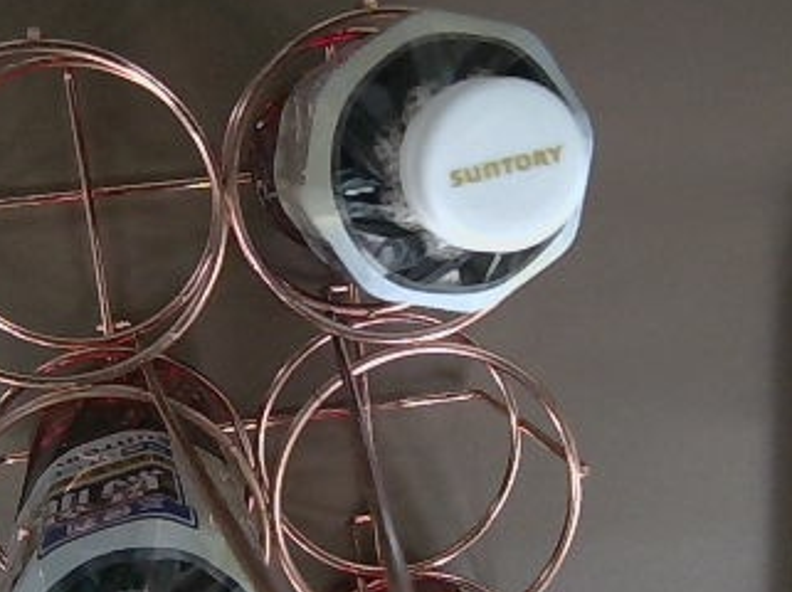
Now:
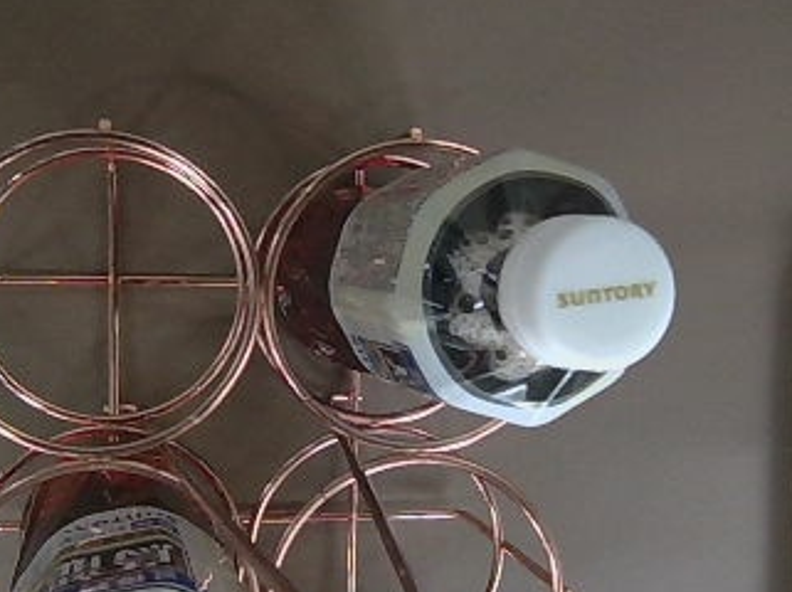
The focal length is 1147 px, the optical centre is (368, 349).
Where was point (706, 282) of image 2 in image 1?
[706, 249]
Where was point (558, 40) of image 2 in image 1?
[554, 2]
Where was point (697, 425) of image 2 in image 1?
[697, 399]
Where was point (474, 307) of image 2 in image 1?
moved
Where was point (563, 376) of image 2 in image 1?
moved
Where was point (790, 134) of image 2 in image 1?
out of view
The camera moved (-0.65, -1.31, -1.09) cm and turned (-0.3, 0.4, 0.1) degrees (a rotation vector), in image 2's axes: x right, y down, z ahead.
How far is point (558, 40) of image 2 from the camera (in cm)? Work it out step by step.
In image 1: (554, 2)
Lens distortion: small
Without the rotation = (554, 2) rotated by (0.3, -0.4, -0.1) degrees = (545, -4)
Disparity in y = -4 - 40 = -44 px
Pixels from centre = -4 - 349 = -353 px
Depth = (focal length · move down - pixels from centre · move ahead) / disparity = (1147 · (-1.31) - (-353) · (-1.09)) / (-44) = (-1502.57 - 384.77) / (-44) = -1887.34 / (-44) = 42.9 cm
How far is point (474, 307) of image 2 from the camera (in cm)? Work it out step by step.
In image 1: it moved, so can't triangulate
Estimated depth ≈ 24.3 cm
